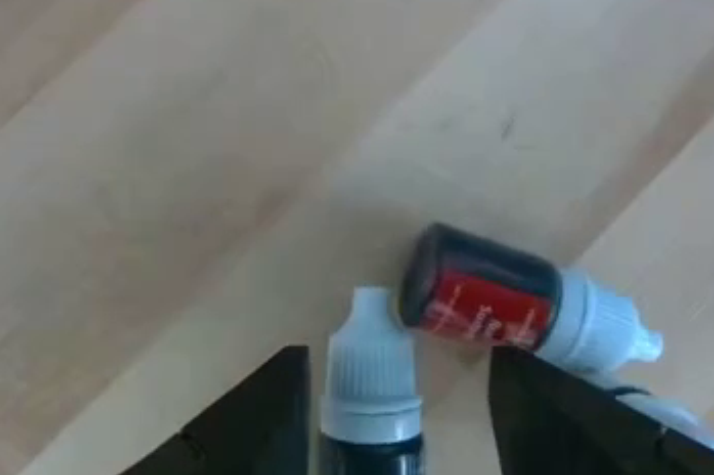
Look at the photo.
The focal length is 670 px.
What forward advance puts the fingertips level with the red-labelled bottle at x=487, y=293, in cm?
About 0.6 centimetres.
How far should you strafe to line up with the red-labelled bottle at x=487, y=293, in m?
For the red-labelled bottle at x=487, y=293: 0.012 metres to the right.
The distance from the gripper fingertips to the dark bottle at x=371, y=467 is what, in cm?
Around 1.5 centimetres, I'd say.
